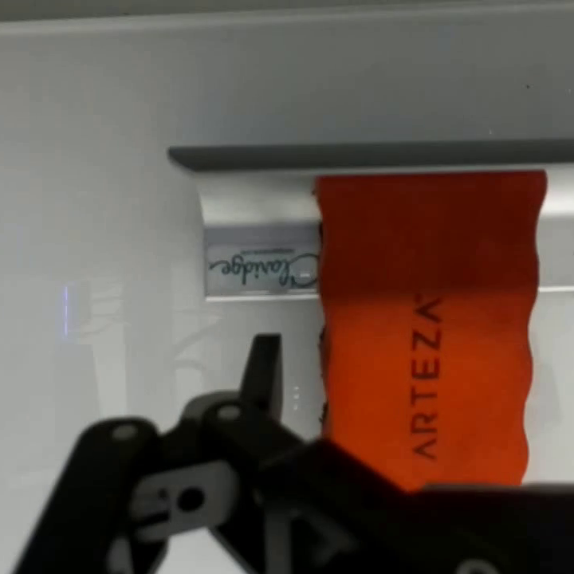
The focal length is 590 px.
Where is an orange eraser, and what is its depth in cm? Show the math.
Pixel: (426, 359)
Endpoints: (322, 334), (529, 329)
Size in the image = √((529 − 322)² + (334 − 329)²) = 207 px
Real size ≈ 5.1 cm
Depth = focal length × real size / size in the image = 590 × 5.1 / 207 = 14.5 cm
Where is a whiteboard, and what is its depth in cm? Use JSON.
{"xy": [13, 183], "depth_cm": 19.4}
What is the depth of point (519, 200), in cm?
13.8
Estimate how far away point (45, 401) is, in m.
0.203
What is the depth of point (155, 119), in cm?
19.3
